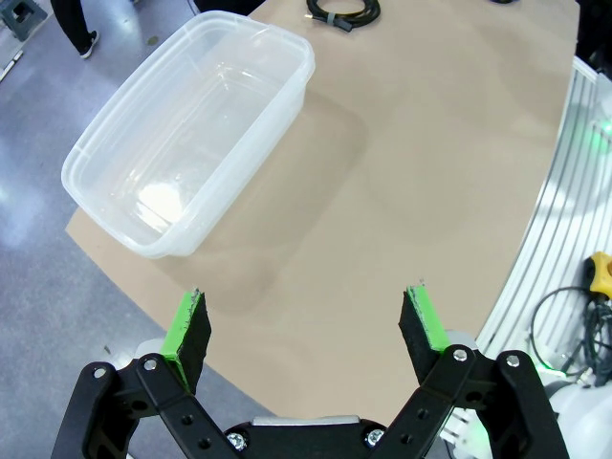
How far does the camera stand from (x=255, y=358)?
41.6 centimetres

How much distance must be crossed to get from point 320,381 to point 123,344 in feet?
4.101

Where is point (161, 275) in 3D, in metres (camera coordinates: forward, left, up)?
(0.448, 0.199, -0.056)

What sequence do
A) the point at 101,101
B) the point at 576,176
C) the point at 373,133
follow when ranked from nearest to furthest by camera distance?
the point at 373,133 < the point at 576,176 < the point at 101,101

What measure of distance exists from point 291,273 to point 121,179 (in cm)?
28.5

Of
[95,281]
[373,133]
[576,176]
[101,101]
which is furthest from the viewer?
[101,101]

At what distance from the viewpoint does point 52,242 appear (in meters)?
1.443

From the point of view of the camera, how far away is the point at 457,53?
1.712ft

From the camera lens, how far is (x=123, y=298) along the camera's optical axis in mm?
1362

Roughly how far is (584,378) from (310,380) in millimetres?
546

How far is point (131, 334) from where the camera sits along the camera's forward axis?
132.4cm

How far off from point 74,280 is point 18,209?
0.656m

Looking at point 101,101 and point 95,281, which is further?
point 101,101

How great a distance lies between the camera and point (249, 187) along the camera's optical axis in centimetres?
47.3

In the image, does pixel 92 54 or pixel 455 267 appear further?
pixel 92 54

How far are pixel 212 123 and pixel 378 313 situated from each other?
35.5 cm

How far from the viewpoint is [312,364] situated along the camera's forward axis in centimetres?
41.1

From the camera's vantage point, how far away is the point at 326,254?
0.445 metres

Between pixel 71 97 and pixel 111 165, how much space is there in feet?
5.964

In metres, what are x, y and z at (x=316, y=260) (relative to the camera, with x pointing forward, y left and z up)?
(0.444, -0.014, -0.033)

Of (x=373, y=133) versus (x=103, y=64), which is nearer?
(x=373, y=133)

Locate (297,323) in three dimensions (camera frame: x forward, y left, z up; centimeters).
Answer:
(42.5, 0.9, -11.1)

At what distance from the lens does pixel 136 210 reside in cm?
45.4
